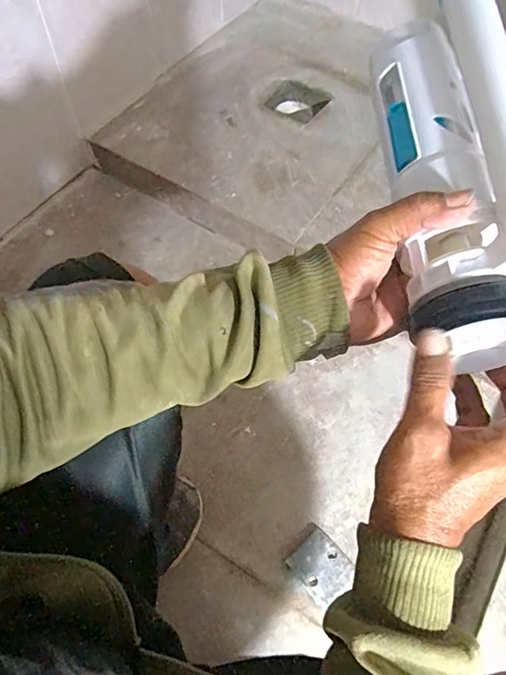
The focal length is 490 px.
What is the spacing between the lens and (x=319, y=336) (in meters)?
0.353

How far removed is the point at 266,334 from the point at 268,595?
497mm

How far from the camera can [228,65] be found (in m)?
1.164

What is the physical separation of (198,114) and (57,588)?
0.995 m

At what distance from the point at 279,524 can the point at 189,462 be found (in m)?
0.170

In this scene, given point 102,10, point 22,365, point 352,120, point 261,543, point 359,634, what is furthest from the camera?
point 352,120

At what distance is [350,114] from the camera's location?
1089 mm

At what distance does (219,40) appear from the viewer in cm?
120.5

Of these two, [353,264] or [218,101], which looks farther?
[218,101]

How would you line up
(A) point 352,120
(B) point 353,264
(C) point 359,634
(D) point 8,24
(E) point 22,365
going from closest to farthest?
(C) point 359,634 < (E) point 22,365 < (B) point 353,264 < (D) point 8,24 < (A) point 352,120

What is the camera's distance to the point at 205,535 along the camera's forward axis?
716 millimetres

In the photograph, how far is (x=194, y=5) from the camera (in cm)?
112.9

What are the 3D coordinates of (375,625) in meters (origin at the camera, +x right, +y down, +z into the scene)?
(0.067, 0.157, 0.257)

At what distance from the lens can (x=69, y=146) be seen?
3.306 ft

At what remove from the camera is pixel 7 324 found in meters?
0.305

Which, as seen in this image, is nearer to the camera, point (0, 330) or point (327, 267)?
point (0, 330)

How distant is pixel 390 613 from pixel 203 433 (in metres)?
0.551

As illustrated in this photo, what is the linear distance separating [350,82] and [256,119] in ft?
0.867

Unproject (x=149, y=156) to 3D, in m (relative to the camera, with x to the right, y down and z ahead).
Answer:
(-0.205, -0.358, 0.998)

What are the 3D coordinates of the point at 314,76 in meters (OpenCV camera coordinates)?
(0.142, -0.594, 1.153)

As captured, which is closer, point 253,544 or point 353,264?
point 353,264

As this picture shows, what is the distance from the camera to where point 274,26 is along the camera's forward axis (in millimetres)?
1256

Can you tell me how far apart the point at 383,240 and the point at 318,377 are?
1.763ft
